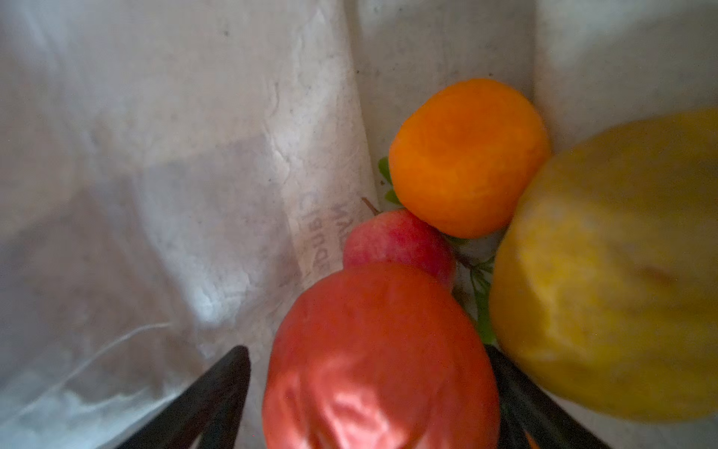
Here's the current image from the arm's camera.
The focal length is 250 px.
Operator: How far is pixel (235, 378) from the tomato at (381, 373) in inches? Format: JSON
Robot: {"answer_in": 2.1}
Operator: When you look at this photo, can you tell me which of the two, the tomato at (381, 373) or pixel (350, 240), is positioned farther away from the camera that took it? Format: JSON
Robot: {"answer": "pixel (350, 240)"}
Operator: Let me know the depth of pixel (346, 355). [inches] Format: JSON
Robot: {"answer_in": 2.7}
Operator: Find the distance between pixel (574, 422) and the camera. [inches] Format: JSON
Robot: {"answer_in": 2.4}
Operator: Could you check which is nearer to the camera, pixel (240, 343) or pixel (235, 378)? Format: JSON
Robot: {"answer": "pixel (235, 378)"}
